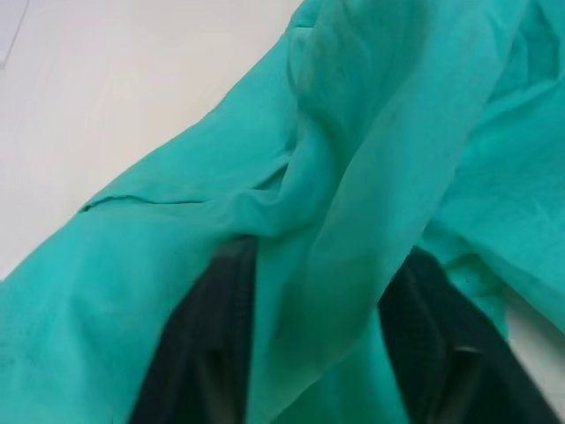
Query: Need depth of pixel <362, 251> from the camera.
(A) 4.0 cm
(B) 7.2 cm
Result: (B) 7.2 cm
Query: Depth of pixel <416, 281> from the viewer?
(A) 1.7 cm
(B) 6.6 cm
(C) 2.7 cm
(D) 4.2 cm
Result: (B) 6.6 cm
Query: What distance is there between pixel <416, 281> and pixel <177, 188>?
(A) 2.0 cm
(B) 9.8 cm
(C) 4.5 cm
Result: (B) 9.8 cm
